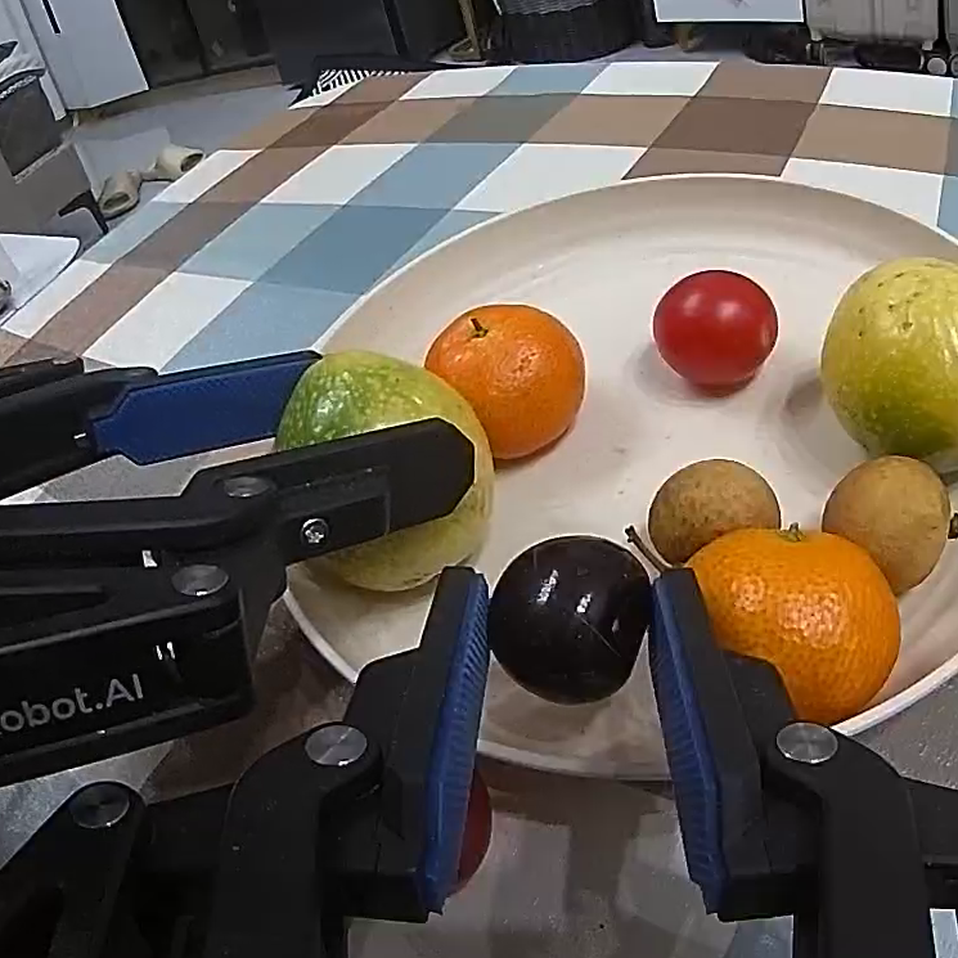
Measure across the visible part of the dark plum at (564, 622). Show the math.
Actual size ≈ 2.6 cm
Endpoints: (540, 697), (593, 538)
Size in the image = √((593 − 540)² + (697 − 538)²) = 168 px
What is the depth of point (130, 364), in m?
0.30
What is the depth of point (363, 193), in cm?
37.0
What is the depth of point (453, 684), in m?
0.09
